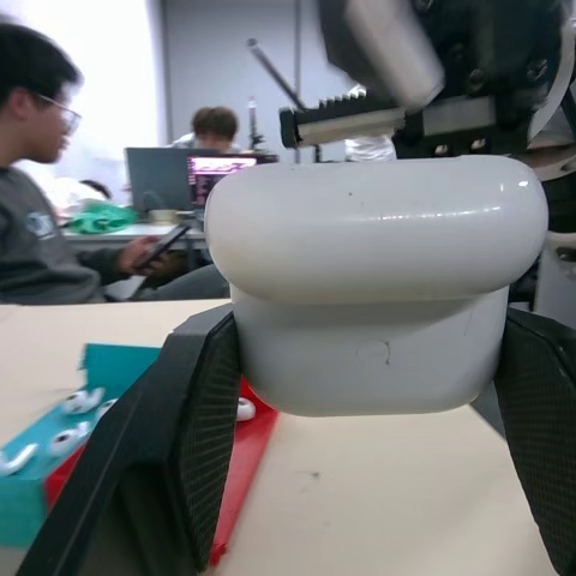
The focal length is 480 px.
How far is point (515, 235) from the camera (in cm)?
7.4
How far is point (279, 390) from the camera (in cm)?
9.0
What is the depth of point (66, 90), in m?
0.878
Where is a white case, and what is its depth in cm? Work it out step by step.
Location: (378, 288)
Edge pixels: (231, 293), (513, 282)
Size in pixels = √((513 − 231)² + (293 − 282)²) = 282 px
Actual size ≈ 4.9 cm
Depth = focal length × actual size ÷ size in pixels = 480 × 4.9 ÷ 282 = 8.3 cm
